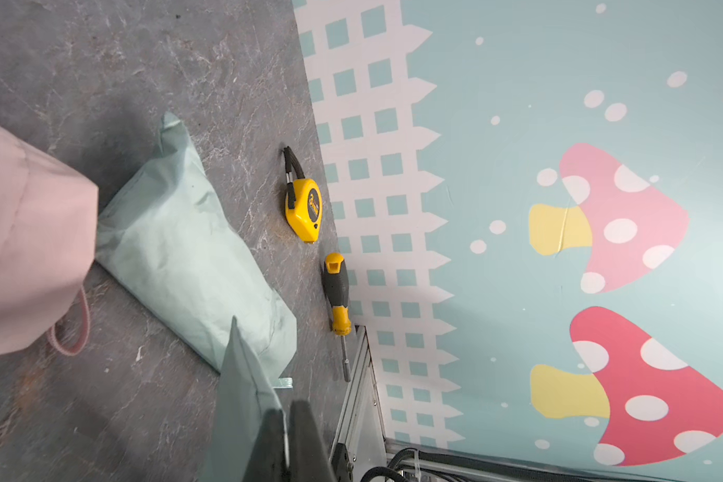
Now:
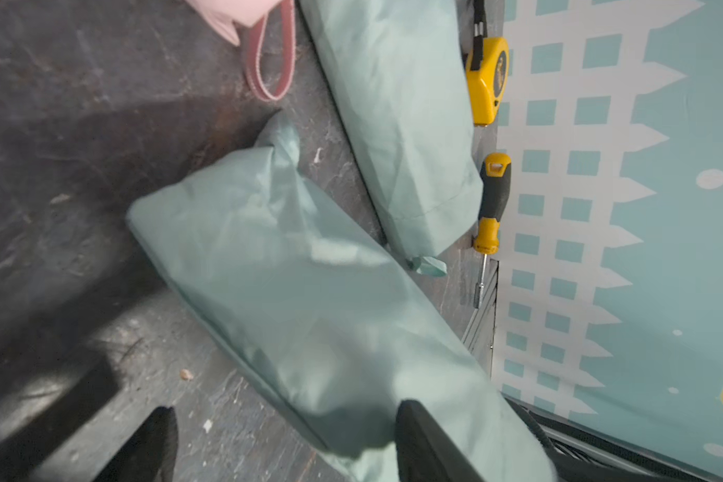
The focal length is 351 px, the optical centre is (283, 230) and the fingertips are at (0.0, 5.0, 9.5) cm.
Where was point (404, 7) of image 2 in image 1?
[177, 254]
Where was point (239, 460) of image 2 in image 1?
out of view
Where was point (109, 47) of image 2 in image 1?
out of view
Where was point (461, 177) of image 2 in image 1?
[269, 330]
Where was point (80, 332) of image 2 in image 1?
out of view
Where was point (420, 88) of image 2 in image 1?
[207, 293]
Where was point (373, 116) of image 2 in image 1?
[178, 319]
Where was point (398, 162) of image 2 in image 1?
[210, 340]
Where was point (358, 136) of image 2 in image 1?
[173, 329]
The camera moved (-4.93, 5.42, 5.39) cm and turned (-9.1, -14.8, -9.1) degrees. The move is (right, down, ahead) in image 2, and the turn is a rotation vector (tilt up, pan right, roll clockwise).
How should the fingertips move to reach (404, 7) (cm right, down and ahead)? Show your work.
Same point in image 1: (177, 254)
Lens distortion: small, but non-square pixels can throw off triangulation
Estimated depth ≈ 12.8 cm
Right of the camera ≈ 4.4 cm
Down from the camera ≈ -7.6 cm
From the fingertips = (right, down, depth) - fingertips = (4.4, -7.6, 12.8) - (0.0, 5.0, 9.5) = (4.4, -12.6, 3.3) cm
If I closed now, would that point be between the fingertips? no
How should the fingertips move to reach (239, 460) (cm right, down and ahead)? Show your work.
Same point in image 1: out of view, so can't triangulate
Estimated depth ≈ 14.8 cm
Right of the camera ≈ -1.9 cm
Down from the camera ≈ 9.1 cm
From the fingertips = (right, down, depth) - fingertips = (-1.9, 9.1, 14.8) - (0.0, 5.0, 9.5) = (-1.9, 4.1, 5.3) cm
If I closed now, would that point be between the fingertips? no
